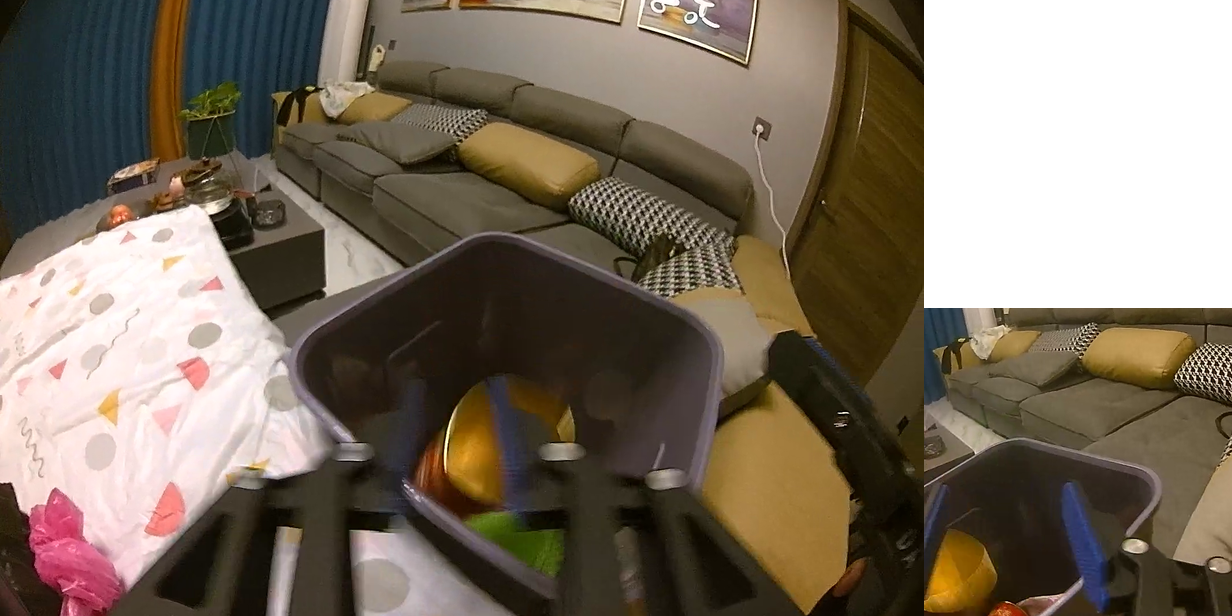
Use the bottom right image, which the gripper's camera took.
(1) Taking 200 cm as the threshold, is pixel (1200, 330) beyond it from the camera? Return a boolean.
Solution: False
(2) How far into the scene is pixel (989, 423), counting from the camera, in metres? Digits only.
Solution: 2.010
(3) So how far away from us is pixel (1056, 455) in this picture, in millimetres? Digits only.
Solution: 312
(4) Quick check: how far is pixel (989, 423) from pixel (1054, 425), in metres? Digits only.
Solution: 0.872
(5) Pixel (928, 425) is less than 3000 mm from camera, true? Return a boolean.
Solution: True
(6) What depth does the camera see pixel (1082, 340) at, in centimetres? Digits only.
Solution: 174.1
